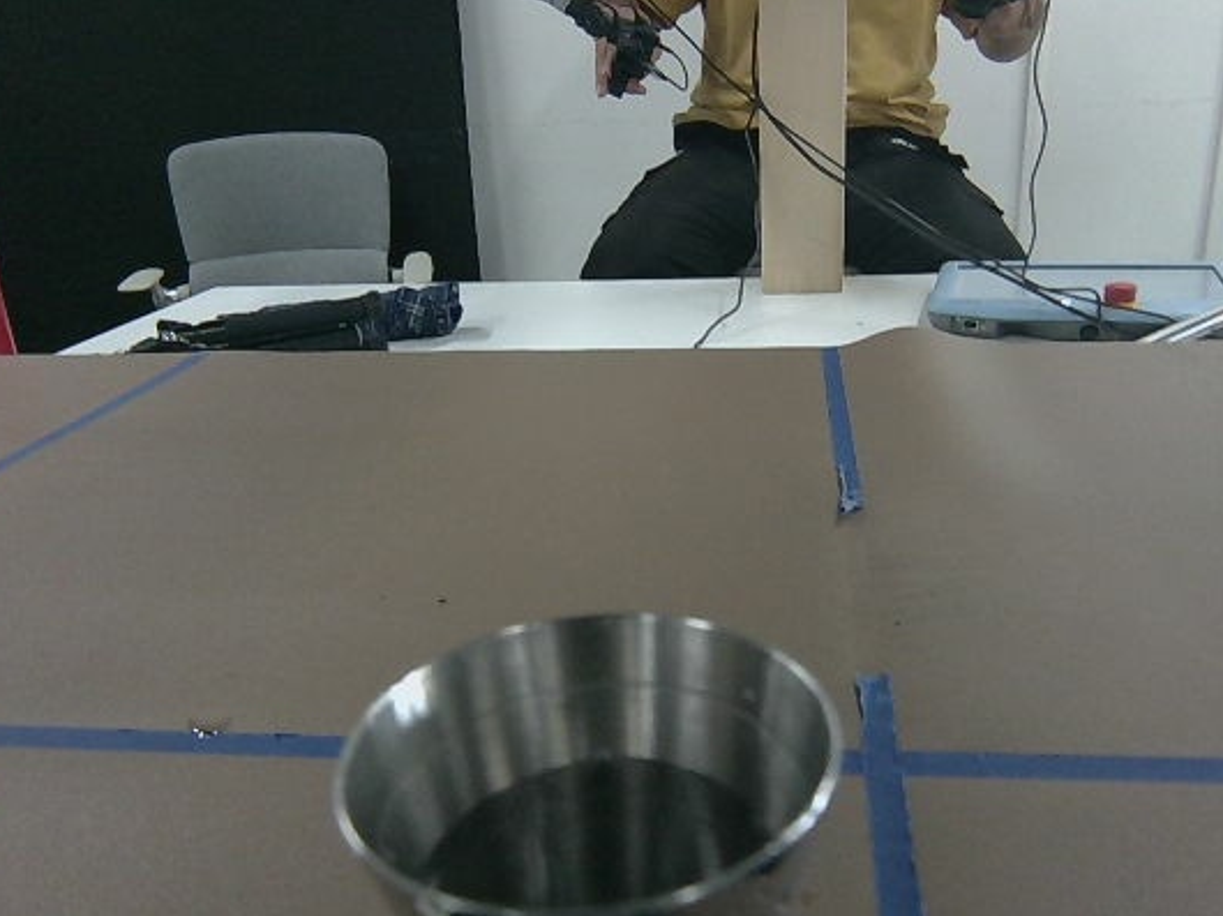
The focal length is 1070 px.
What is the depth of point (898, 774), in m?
0.278
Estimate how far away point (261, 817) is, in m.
0.272
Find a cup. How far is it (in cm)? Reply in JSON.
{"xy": [582, 804], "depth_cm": 12.2}
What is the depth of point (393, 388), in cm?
60.8
